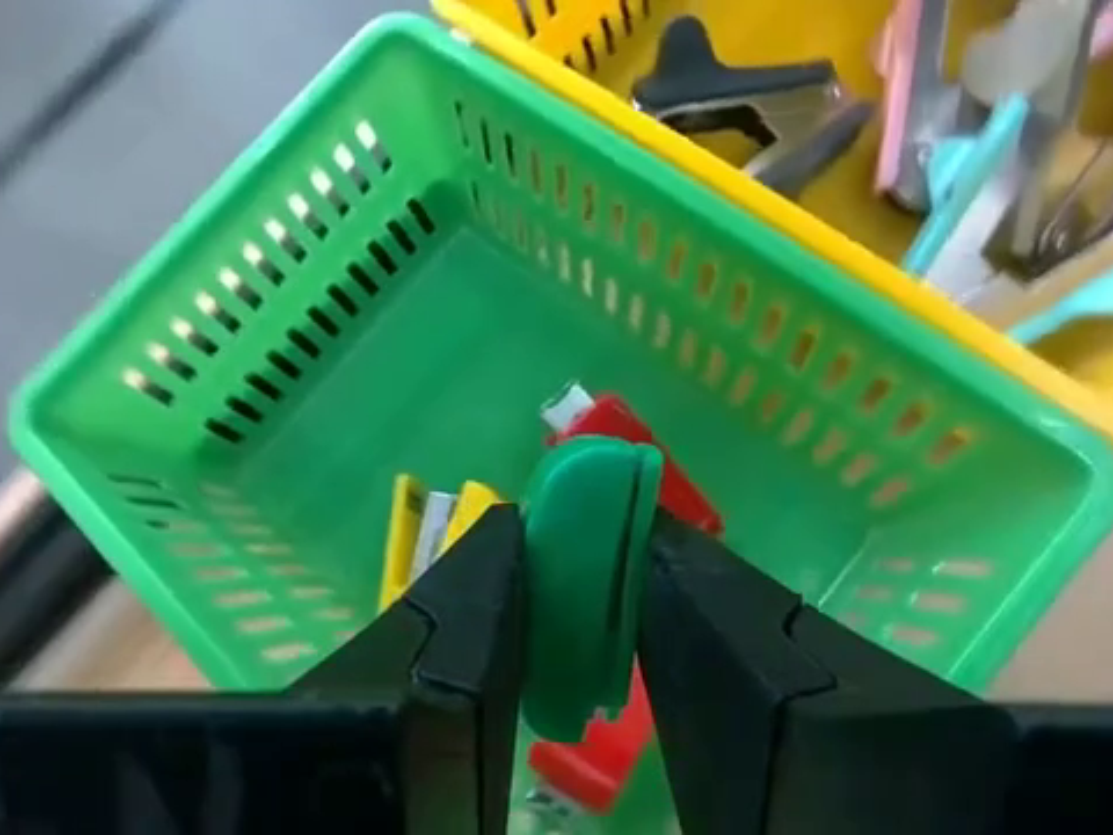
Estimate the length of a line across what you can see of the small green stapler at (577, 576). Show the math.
True span ~ 3.9 cm
Edge pixels: (552, 741), (599, 436)
Span in the image = sqrt((599 - 552)**2 + (741 - 436)**2) = 309 px
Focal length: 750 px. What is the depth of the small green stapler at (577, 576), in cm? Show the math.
Depth = focal length * true span / span in the image = 750 * 3.9 / 309 = 9.5 cm
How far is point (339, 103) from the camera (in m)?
0.15
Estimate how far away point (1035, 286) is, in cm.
14.6
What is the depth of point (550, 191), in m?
0.15
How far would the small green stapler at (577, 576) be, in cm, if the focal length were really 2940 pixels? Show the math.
Depth = focal length * true span / span in the image = 2940 * 3.9 / 309 = 37.1 cm
